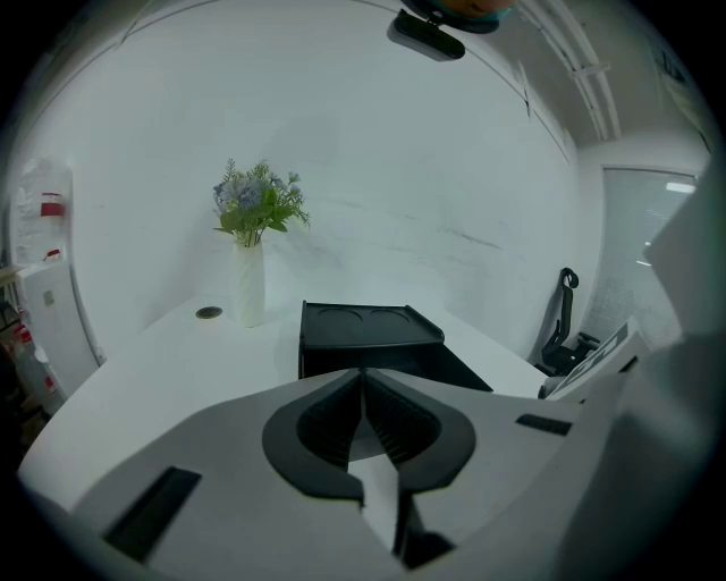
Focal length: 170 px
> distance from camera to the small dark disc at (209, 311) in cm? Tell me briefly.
33.6 centimetres or so.
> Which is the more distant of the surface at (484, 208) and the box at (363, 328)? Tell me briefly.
Probably the surface at (484, 208).
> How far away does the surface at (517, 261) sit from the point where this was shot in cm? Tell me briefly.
69.2 centimetres, roughly.
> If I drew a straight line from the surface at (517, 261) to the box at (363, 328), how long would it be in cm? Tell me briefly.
Looks like 91.8 centimetres.
